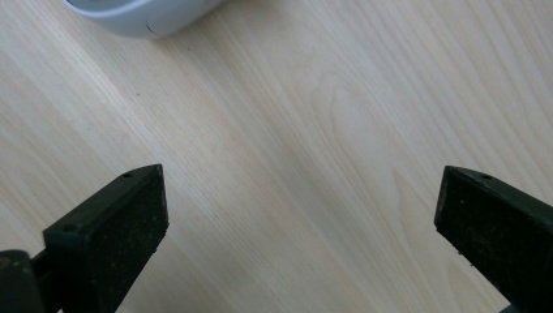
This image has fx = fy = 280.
what's the real distance the spot at pixel 386,162 to the spot at pixel 153,144
[A] 30.2 centimetres
[B] 15.5 centimetres
[B] 15.5 centimetres

what depth is the spot at pixel 119,167 at
[A] 39.5 centimetres
[B] 8.4 centimetres
[C] 18.2 centimetres
[C] 18.2 centimetres

Distance from camera: which is greater, the spot at pixel 154,30 or the spot at pixel 374,228?
[A] the spot at pixel 154,30
[B] the spot at pixel 374,228
[B] the spot at pixel 374,228

Can you estimate how far the spot at pixel 341,144 is from the spot at pixel 55,192?
[A] 8.8 centimetres
[B] 18.8 centimetres
[C] 40.3 centimetres
[B] 18.8 centimetres

